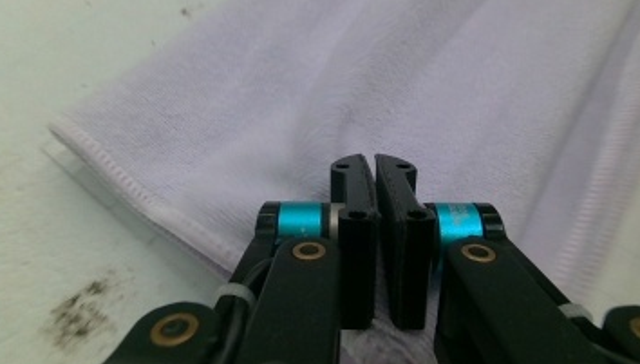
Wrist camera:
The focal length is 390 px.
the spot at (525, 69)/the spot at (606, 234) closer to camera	The spot at (606, 234)
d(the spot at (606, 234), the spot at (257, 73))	6.1 in
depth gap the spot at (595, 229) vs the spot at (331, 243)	2.5 in
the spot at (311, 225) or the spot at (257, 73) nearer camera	The spot at (311, 225)
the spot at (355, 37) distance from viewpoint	7.3 in
